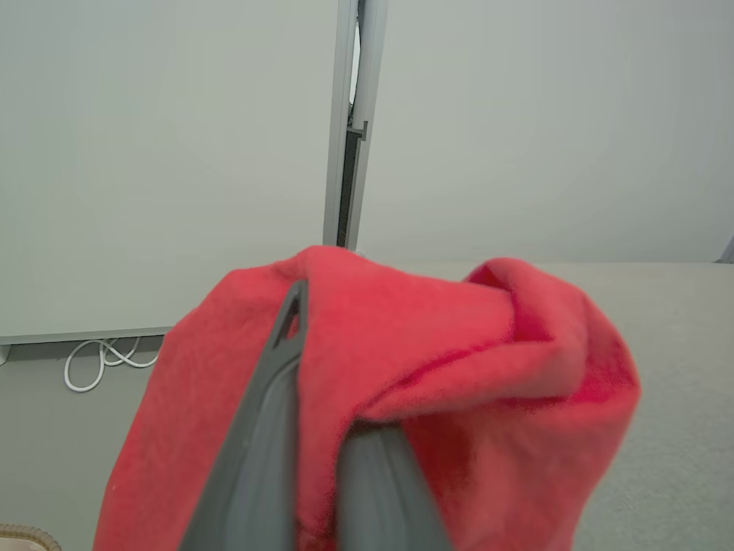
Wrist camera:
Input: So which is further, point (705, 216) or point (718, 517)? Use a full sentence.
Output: Comparing how far point (705, 216) and point (718, 517) are from the camera, the farther is point (705, 216).
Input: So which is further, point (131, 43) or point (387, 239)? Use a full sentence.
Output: Comparing how far point (131, 43) and point (387, 239) are from the camera, the farther is point (387, 239).
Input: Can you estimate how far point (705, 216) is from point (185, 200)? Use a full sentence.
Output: The distance from point (185, 200) to point (705, 216) is 1.231 meters.
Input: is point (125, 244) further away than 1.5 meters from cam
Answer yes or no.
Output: no
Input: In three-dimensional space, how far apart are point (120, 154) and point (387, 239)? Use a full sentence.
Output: The Euclidean distance from point (120, 154) to point (387, 239) measures 0.518 meters.
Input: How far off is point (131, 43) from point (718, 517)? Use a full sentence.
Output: Point (131, 43) lies at a distance from point (718, 517) of about 0.783 meters.
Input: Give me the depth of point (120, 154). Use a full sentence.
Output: From the lens, point (120, 154) is about 0.565 meters away.
